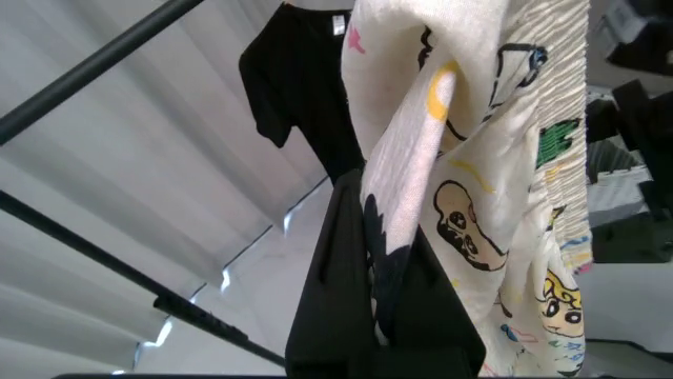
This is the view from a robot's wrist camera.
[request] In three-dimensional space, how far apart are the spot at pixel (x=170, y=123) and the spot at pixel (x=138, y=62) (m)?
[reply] I'd say 0.22 m.
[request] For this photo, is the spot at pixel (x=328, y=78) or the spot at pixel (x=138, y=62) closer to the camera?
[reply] Pretty sure it's the spot at pixel (x=328, y=78).
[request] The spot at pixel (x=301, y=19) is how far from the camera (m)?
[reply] It's 0.62 m away.
